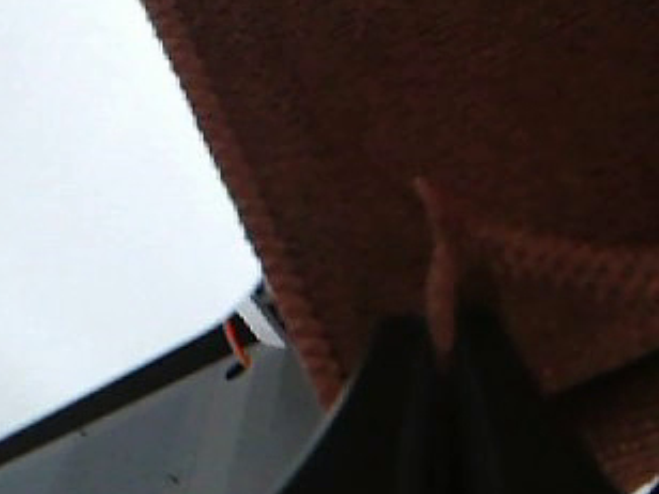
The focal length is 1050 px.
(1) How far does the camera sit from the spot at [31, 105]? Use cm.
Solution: 27.5 cm
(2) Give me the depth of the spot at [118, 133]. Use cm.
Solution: 27.7 cm
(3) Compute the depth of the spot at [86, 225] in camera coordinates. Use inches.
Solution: 11.5 in
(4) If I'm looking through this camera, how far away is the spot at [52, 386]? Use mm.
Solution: 318 mm
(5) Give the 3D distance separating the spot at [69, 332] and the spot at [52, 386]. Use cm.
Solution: 1.9 cm
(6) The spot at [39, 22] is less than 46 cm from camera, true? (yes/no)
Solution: yes
